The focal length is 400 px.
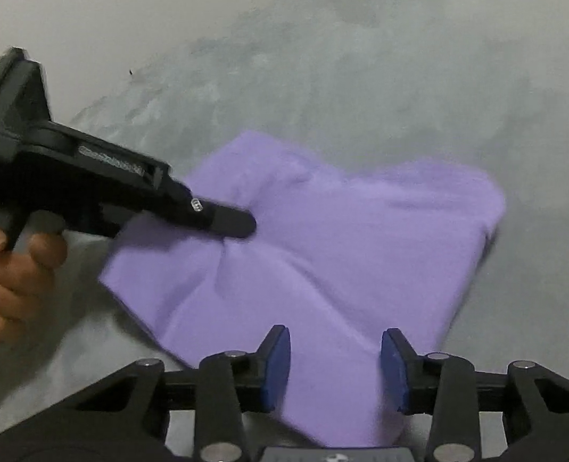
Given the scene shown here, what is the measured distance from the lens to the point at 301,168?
0.267 metres

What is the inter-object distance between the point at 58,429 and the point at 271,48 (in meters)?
0.543

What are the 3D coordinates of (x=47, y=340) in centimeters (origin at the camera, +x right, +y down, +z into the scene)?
(-16.6, 7.2, 22.8)

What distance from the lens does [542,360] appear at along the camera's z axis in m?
0.144

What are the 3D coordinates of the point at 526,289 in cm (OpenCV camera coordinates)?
(12.3, 3.0, 17.2)

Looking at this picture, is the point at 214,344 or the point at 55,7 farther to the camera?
the point at 55,7

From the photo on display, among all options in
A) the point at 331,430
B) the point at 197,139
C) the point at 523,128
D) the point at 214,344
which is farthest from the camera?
the point at 197,139

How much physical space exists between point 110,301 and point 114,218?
0.054m

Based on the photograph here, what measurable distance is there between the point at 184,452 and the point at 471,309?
0.151 m

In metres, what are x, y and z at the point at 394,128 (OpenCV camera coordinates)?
(0.088, -0.084, 0.304)

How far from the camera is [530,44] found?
1.287 feet

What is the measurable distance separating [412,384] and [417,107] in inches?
11.36

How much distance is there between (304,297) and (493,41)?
0.439m

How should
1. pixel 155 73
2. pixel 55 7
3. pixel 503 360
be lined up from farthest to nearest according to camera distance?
pixel 55 7, pixel 155 73, pixel 503 360

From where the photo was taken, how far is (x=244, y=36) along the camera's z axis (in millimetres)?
579

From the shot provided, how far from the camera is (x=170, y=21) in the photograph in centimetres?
121.7

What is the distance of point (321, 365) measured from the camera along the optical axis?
0.168 meters

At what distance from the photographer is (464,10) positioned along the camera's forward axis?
20.99 inches

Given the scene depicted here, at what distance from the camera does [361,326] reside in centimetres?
17.9

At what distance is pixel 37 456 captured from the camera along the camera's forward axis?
0.155 feet

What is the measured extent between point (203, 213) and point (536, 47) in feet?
1.498

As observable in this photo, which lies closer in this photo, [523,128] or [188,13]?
[523,128]

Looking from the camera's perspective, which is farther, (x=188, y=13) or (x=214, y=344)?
(x=188, y=13)
